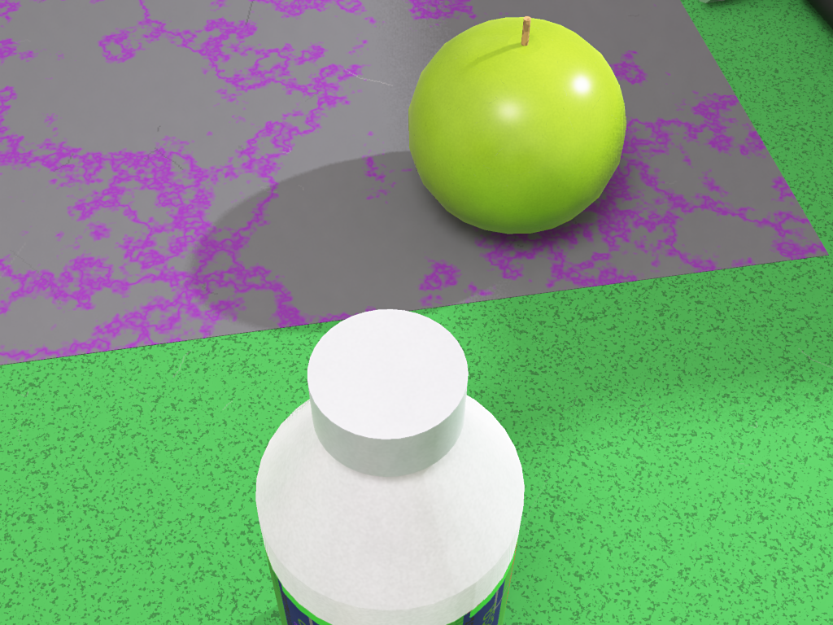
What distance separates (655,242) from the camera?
0.40 metres

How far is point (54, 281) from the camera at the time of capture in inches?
15.16

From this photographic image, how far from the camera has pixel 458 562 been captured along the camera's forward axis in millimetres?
208

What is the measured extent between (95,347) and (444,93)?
5.92 inches

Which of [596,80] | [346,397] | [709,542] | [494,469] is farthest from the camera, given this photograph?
[596,80]

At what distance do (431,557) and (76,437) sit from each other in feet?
0.59

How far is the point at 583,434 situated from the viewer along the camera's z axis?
34.5cm

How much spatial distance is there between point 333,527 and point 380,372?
3.4 cm

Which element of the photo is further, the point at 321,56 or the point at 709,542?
the point at 321,56

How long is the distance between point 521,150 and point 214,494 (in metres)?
0.15

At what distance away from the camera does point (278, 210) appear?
16.12 inches

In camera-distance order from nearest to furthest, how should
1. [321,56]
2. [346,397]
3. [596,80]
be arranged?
[346,397], [596,80], [321,56]

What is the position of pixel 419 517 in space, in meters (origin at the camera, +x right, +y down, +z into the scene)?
(0.001, 0.040, 0.202)

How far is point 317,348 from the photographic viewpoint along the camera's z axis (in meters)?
0.20

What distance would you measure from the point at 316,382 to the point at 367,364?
0.01 m

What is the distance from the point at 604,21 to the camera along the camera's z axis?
491 mm

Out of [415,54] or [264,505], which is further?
[415,54]

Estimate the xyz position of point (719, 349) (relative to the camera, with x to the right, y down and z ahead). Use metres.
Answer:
(0.107, 0.013, 0.368)

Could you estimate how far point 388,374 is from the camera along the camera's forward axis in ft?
0.64

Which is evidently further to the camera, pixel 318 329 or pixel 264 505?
pixel 318 329

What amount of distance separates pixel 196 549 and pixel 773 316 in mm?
217

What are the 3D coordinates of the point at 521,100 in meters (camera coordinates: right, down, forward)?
(0.035, -0.071, 0.347)

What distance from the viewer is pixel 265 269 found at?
1.278 ft
